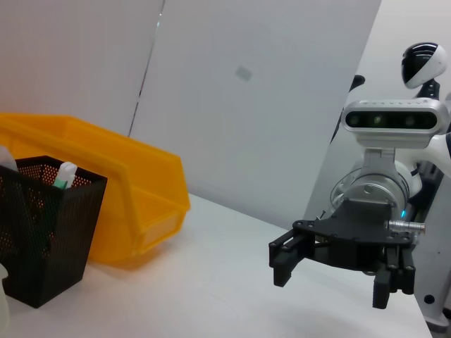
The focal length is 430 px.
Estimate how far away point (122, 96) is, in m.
0.850
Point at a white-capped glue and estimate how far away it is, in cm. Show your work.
Location: (65, 172)
Endpoints: (60, 189), (71, 162)
Size in pixels = √((71 - 60)² + (189 - 162)²) = 29 px
True size ≈ 2.3 cm
Depth = focal length × true size / size in pixels = 430 × 2.3 / 29 = 34.1 cm
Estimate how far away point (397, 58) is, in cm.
241.1
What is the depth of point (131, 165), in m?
0.590
